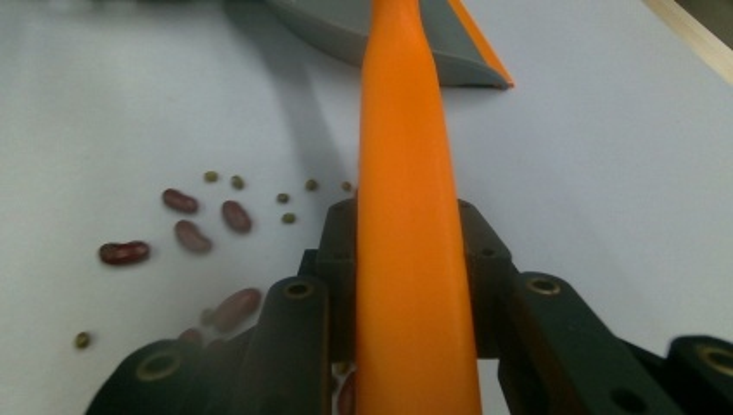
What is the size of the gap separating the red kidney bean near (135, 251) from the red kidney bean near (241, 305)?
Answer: about 33 mm
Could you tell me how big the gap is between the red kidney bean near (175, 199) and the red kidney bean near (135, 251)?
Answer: about 16 mm
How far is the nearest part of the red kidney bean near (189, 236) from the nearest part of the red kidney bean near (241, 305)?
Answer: about 20 mm
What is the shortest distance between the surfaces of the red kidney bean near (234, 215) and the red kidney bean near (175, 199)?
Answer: about 9 mm
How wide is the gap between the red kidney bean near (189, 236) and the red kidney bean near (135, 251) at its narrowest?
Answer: about 10 mm
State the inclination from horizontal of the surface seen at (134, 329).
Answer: about 0 degrees
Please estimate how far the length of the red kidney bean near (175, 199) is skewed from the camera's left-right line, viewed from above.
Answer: about 24 degrees
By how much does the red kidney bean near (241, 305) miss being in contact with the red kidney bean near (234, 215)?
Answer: about 24 mm
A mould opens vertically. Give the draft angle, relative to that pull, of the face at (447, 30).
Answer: about 83 degrees
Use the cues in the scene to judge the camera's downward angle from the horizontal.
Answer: about 56 degrees
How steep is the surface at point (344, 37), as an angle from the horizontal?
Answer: about 72 degrees
